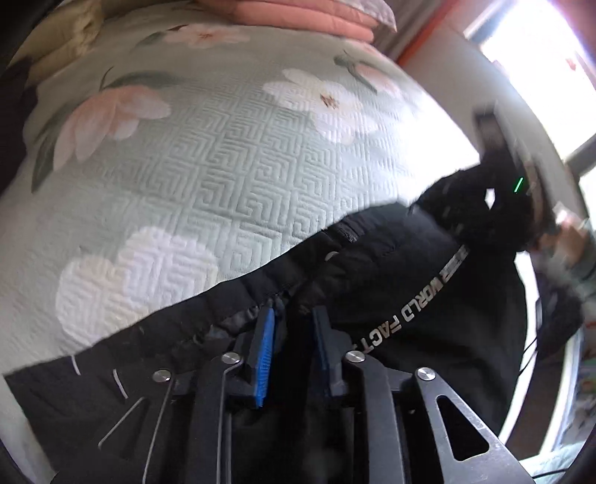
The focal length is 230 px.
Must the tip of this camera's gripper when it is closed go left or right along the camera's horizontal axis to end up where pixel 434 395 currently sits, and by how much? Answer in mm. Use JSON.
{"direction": "right", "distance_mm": 44}

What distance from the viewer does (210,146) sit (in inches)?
8.28

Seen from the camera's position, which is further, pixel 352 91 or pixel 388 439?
pixel 352 91

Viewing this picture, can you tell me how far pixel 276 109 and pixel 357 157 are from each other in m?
0.125

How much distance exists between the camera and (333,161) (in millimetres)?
262

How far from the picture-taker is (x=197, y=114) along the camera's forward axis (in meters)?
0.216

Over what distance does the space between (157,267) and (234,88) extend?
256 millimetres

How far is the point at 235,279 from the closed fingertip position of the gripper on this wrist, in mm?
60

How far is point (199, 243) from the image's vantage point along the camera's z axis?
0.579ft

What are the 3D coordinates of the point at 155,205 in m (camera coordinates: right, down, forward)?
(-0.121, -0.041, 0.172)

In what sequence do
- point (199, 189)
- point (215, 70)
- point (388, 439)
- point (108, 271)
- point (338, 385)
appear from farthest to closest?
point (215, 70) > point (199, 189) > point (108, 271) > point (338, 385) > point (388, 439)

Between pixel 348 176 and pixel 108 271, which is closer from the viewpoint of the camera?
pixel 108 271

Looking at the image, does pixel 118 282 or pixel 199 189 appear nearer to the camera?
pixel 118 282

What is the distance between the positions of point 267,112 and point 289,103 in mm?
45

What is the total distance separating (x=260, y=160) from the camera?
0.739 ft

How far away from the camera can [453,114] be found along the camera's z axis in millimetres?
972

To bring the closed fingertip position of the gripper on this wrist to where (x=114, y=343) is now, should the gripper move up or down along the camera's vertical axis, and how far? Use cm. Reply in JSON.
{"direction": "down", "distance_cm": 3.1}

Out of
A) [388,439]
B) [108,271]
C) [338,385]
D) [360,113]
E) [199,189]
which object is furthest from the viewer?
[360,113]

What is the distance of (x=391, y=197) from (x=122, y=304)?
1.033 ft

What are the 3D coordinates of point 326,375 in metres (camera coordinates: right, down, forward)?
(0.011, 0.042, 0.070)

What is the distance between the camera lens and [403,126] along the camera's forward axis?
37.4 centimetres

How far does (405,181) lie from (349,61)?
38.2 centimetres

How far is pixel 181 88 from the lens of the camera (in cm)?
22.1

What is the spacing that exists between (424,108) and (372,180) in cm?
45.7

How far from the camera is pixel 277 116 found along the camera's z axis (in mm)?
258

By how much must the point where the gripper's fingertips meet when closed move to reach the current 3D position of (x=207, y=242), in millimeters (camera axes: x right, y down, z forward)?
(-71, -43, 49)

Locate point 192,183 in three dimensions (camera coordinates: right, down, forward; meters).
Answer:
(-0.094, -0.064, 0.191)
